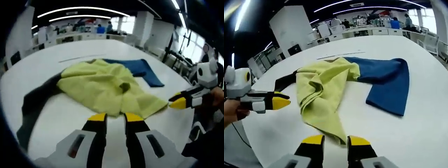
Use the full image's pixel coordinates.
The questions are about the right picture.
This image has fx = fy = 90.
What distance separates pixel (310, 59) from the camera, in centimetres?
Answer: 59.9 centimetres
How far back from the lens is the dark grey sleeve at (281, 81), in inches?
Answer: 14.3 inches
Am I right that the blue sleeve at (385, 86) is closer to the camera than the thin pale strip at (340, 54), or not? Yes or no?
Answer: Yes
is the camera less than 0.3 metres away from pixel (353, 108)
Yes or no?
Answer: Yes
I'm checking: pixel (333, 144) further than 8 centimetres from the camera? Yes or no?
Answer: Yes
